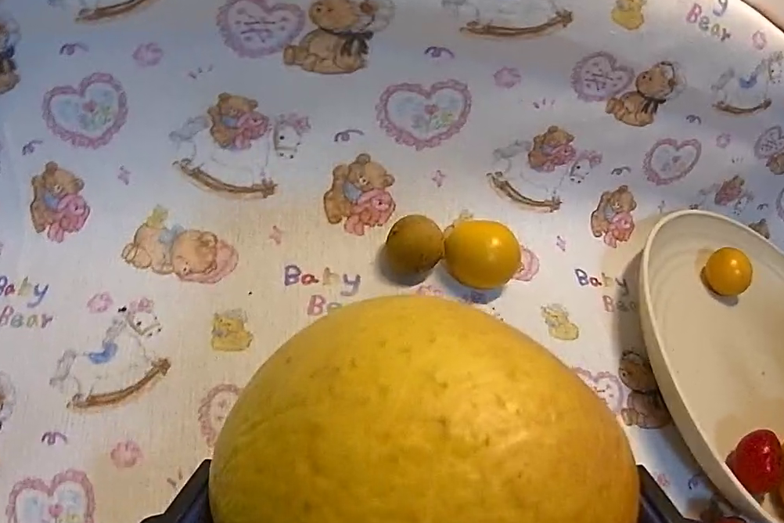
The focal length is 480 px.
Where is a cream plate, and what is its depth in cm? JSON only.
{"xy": [735, 373], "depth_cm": 20.1}
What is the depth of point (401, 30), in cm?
13.9
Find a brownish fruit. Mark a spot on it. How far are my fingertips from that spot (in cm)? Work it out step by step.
Where the fingertips would meet: pixel (418, 458), depth: about 13.1 cm
Brownish fruit: pixel (415, 248), depth: about 18.1 cm
Ahead = object depth - fingertip depth = 18.1 - 13.1 = 5.0 cm
Right of the fingertips: about -0.1 cm
Down from the fingertips: about -6.7 cm
Straight-line distance = sqrt(ahead^2 + right^2 + down^2) = sqrt(5.0^2 + (-0.1)^2 + (-6.7)^2) = 8.4 cm
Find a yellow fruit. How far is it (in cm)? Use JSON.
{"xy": [483, 254], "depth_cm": 18.3}
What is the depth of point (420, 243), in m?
0.181
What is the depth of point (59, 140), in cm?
13.6
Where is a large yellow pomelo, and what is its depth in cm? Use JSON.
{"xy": [422, 492], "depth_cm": 6.1}
